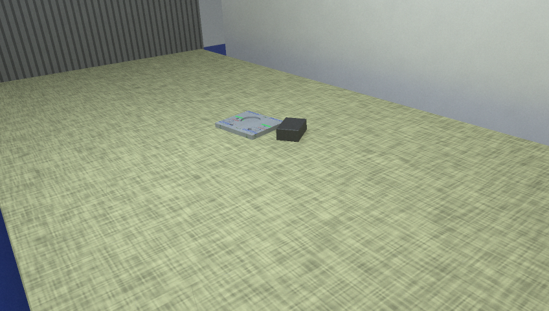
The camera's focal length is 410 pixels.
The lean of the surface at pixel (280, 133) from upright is 0 degrees.
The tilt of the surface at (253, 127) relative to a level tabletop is 1 degree.
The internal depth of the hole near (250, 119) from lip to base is 0.4cm.
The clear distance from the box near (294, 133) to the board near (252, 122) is 1.2cm.
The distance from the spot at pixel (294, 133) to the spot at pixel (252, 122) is 14.1cm.
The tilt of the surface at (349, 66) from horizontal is 90 degrees.
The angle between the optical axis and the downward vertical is 65 degrees.
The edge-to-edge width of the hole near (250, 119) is 4.7cm.
